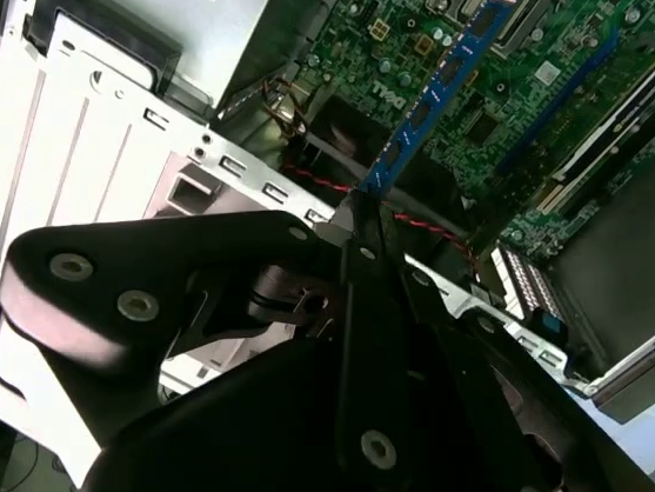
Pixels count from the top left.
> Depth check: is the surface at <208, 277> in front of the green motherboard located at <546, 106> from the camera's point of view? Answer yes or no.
Yes.
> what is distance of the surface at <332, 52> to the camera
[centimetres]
Approximately 32.4 cm.
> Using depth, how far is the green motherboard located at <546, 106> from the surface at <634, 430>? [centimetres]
The distance is about 33.0 cm.
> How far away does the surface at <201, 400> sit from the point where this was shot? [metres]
The depth is 0.067 m.
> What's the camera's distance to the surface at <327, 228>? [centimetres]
The depth is 13.4 cm.
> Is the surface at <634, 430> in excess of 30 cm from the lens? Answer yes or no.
Yes.
